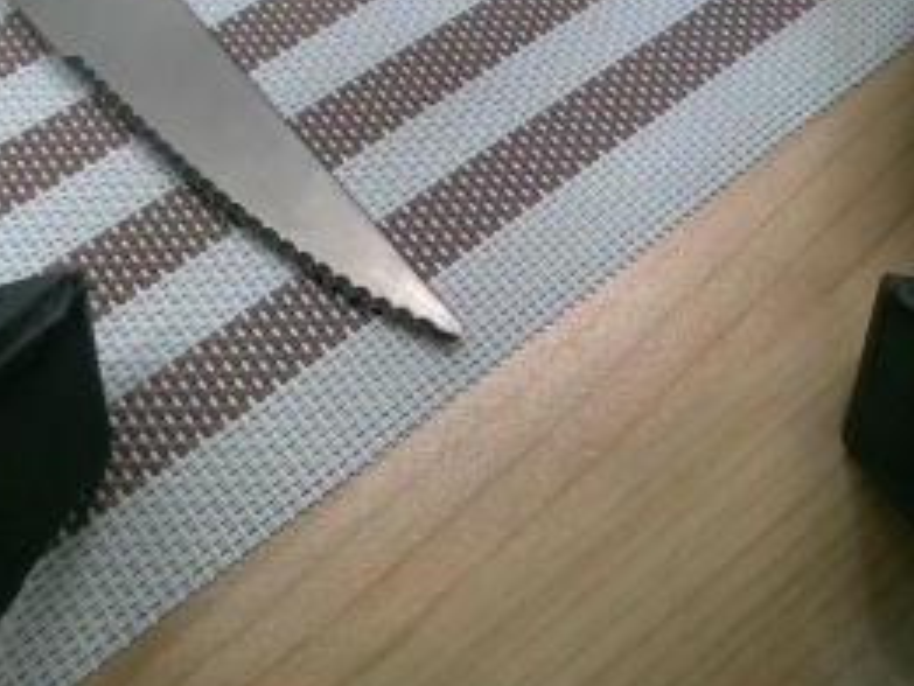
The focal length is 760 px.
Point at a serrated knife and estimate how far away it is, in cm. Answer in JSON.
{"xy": [211, 117], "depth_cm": 11.2}
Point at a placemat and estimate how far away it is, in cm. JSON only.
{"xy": [593, 50], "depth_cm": 12.0}
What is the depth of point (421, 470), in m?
0.094
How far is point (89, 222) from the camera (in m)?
0.107
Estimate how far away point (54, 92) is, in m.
0.116
